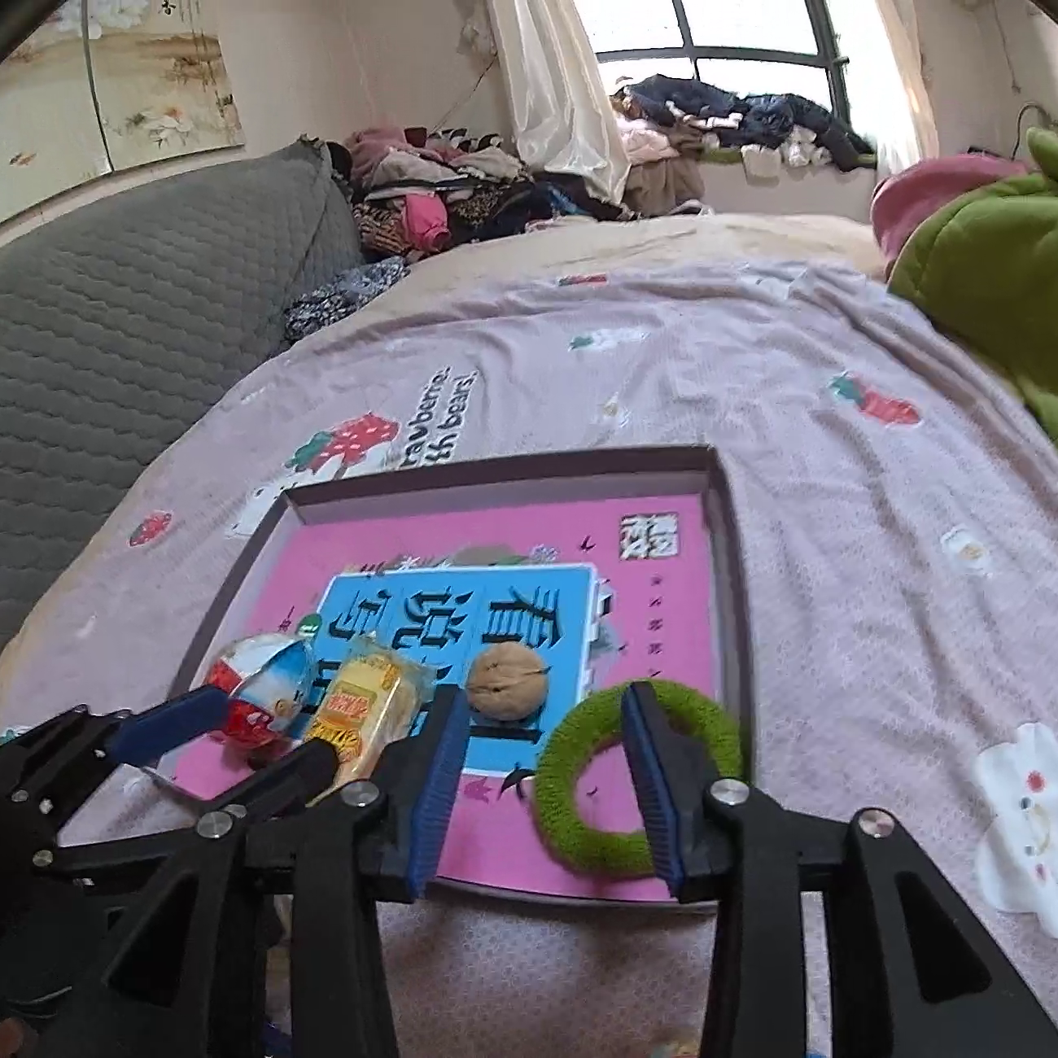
Give the pixel coordinates of a shallow pink tray.
Answer: (x=505, y=469)
Tell me how far into the scene the red-and-white egg toy sits, measured from the camera. Use cm. Round it. Spell it out.
Answer: twenty centimetres
Where in the image can you see a walnut?
Answer: (x=509, y=680)
Locate a yellow snack pack with one point.
Answer: (x=371, y=701)
